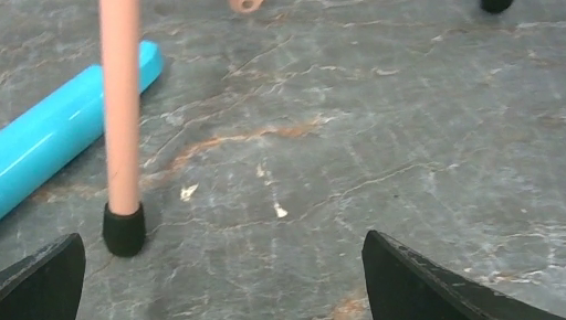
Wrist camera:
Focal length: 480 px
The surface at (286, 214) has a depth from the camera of 23 centimeters.
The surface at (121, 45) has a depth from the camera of 16 centimeters.
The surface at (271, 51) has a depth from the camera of 29 centimeters.
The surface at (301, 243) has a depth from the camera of 23 centimeters.
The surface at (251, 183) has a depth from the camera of 24 centimeters.
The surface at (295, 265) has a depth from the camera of 22 centimeters.
